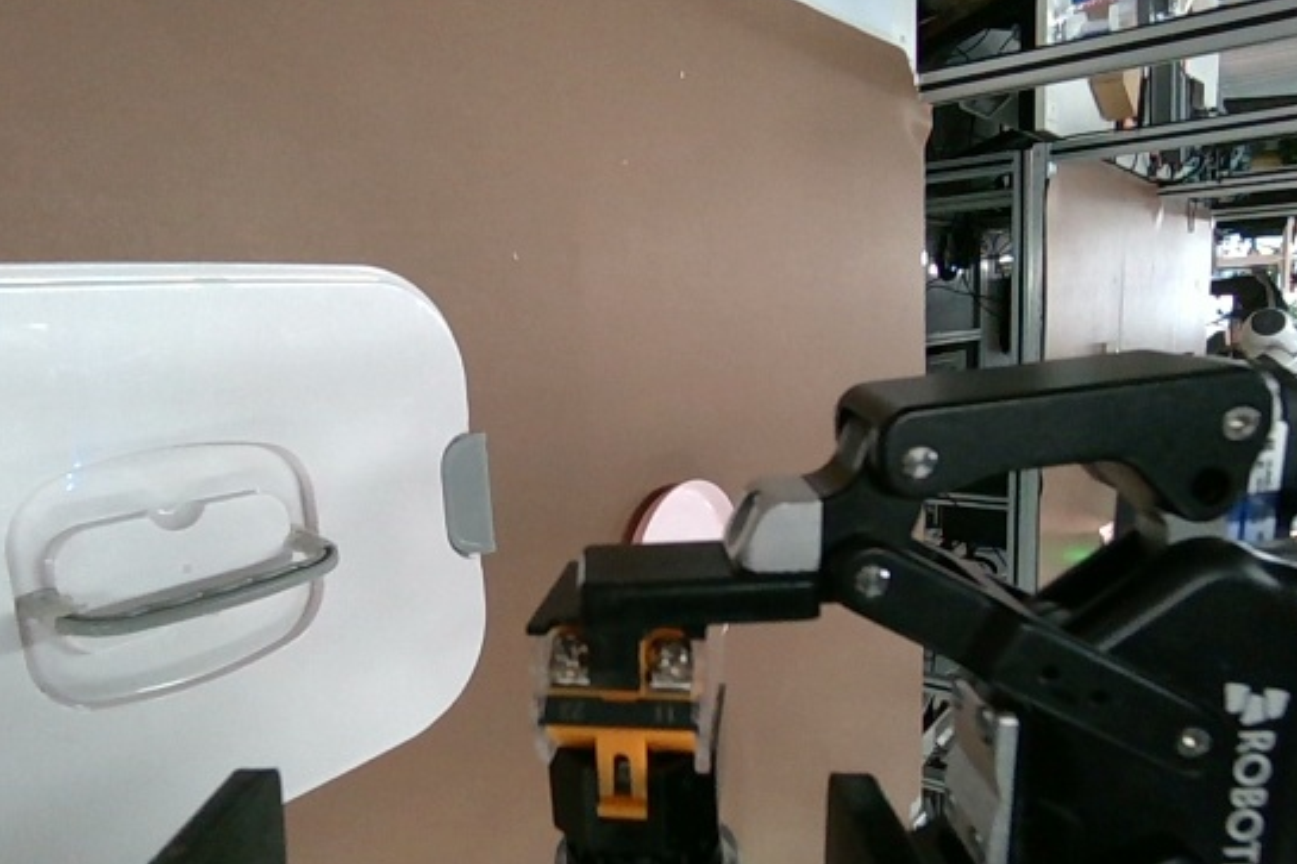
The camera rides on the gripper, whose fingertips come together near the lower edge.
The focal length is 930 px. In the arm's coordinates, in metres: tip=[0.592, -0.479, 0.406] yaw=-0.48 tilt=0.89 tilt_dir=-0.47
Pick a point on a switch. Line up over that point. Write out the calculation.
Switch: at (638, 812)
Going straight down, the gripper lands at: (25, 625)
Error right in the image ≈ 0.012 m
Error up in the image ≈ 0.001 m
Image right, in the arm's axes = (cos(yaw), sin(yaw)) = (cos(-0.48), sin(-0.48)) = (0.887, -0.462)
Image up, in the arm's axes = (-sin(yaw), cos(yaw)) = (0.462, 0.887)
Move = error right * image right + error up * image up = 0.012 * (0.887, -0.462) + 0.001 * (0.462, 0.887) = (0.011, -0.005) m
Target = tip + move = (0.592, -0.479) + (0.011, -0.005) = (0.603, -0.484) m
Distance to move = sqrt(0.011^2 + (-0.005)^2) = 0.012 m
Lined up before moving (within 0.02 m)? 0.012 < 0.02, so yes
